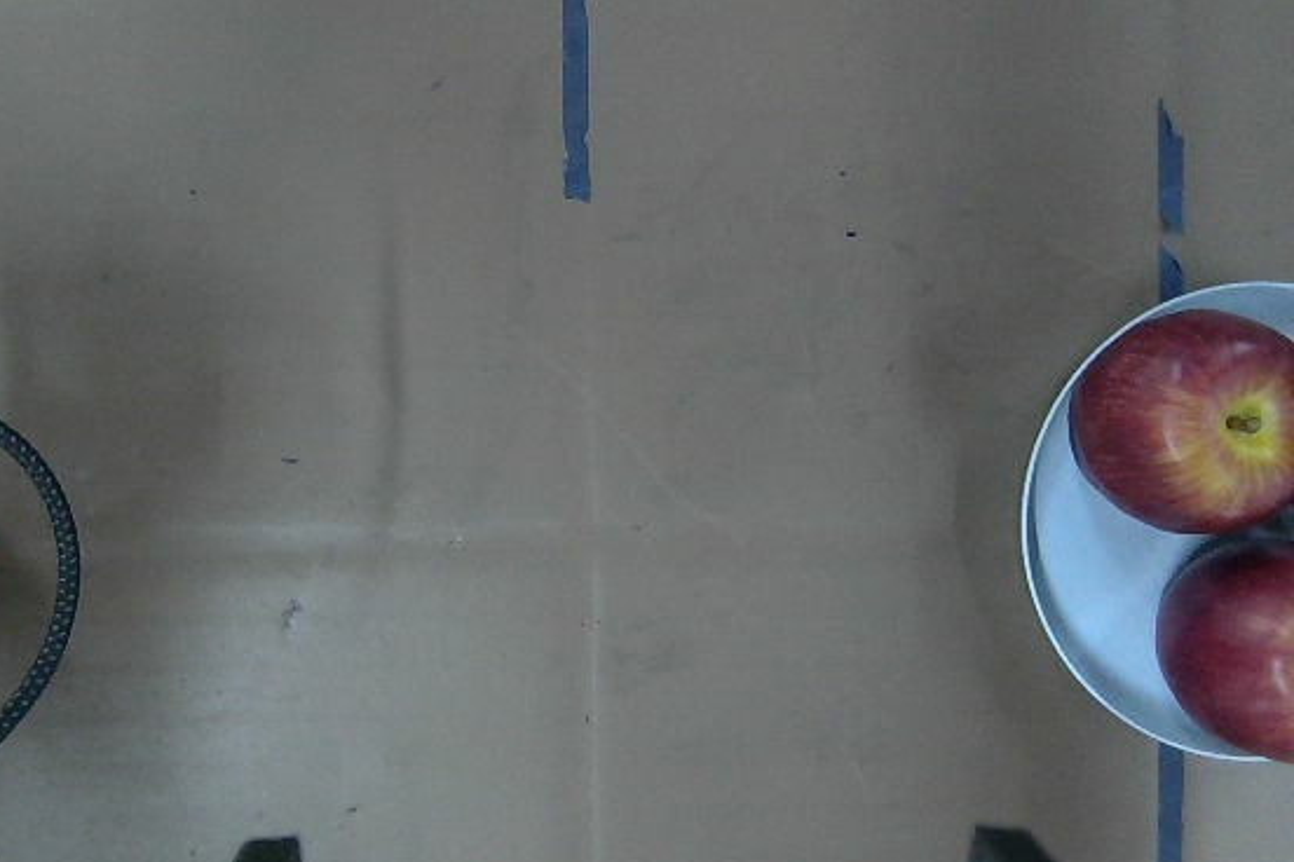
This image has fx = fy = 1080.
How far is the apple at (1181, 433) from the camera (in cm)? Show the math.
Real size ≈ 7.6 cm
Edge pixels: (1181, 312), (1181, 532)
Apparent size = 532 - 312 = 220 px
Depth = focal length · real size / apparent size = 1080 · 7.6 / 220 = 37.3 cm
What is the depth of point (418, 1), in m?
0.42
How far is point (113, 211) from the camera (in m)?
0.42
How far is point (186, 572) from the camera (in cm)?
42.6
